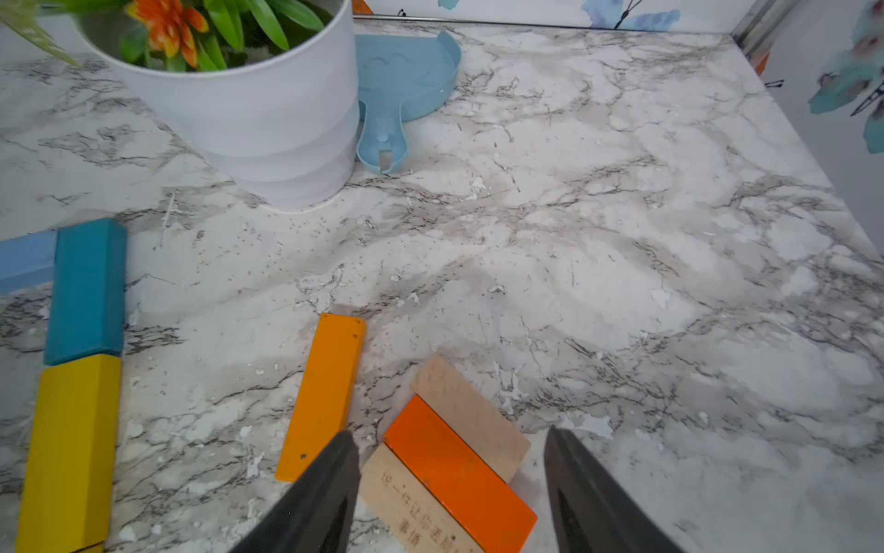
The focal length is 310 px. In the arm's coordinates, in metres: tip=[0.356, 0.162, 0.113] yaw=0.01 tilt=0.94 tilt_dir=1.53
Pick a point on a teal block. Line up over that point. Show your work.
Teal block: at (84, 332)
Where the gripper would land: (433, 448)
Offset right in the picture ≈ -0.210 m
Offset up in the picture ≈ 0.055 m
Picture right, in the arm's axes = (cos(yaw), sin(yaw)) = (cos(0.01), sin(0.01)) = (1.000, 0.010)
Picture up, in the arm's axes = (-sin(yaw), cos(yaw)) = (-0.010, 1.000)
Move = offset right × picture right + offset up × picture up = -0.210 × (1.000, 0.010) + 0.055 × (-0.010, 1.000) = (-0.211, 0.053) m
Goal = tip + move = (0.356, 0.162) + (-0.211, 0.053) = (0.145, 0.215) m
Distance to move = √((-0.211)² + 0.053²) = 0.218 m
Lined up to begin with (within 0.02 m)? 0.218 ≥ 0.02, so no
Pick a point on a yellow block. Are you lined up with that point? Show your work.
Yellow block: at (333, 361)
Where the gripper would land: (433, 448)
Offset right in the picture ≈ -0.064 m
Offset up in the picture ≈ 0.044 m
Picture right, in the arm's axes = (cos(yaw), sin(yaw)) = (cos(0.01), sin(0.01)) = (1.000, 0.010)
Picture up, in the arm's axes = (-sin(yaw), cos(yaw)) = (-0.010, 1.000)
Move = offset right × picture right + offset up × picture up = -0.064 × (1.000, 0.010) + 0.044 × (-0.010, 1.000) = (-0.064, 0.043) m
Goal = tip + move = (0.356, 0.162) + (-0.064, 0.043) = (0.292, 0.205) m
Distance to move = √((-0.064)² + 0.043²) = 0.077 m
Lined up (within 0.02 m)? 0.077 ≥ 0.02, so no
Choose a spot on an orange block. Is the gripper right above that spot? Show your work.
Orange block: at (495, 517)
Where the gripper would land: (433, 448)
Offset right in the picture ≈ 0.034 m
Offset up in the picture ≈ -0.031 m
Picture right, in the arm's axes = (cos(yaw), sin(yaw)) = (cos(0.01), sin(0.01)) = (1.000, 0.010)
Picture up, in the arm's axes = (-sin(yaw), cos(yaw)) = (-0.010, 1.000)
Move = offset right × picture right + offset up × picture up = 0.034 × (1.000, 0.010) + (-0.031) × (-0.010, 1.000) = (0.034, -0.031) m
Goal = tip + move = (0.356, 0.162) + (0.034, -0.031) = (0.390, 0.131) m
Distance to move = √(0.034² + (-0.031)²) = 0.046 m
Lined up (within 0.02 m)? 0.046 ≥ 0.02, so no
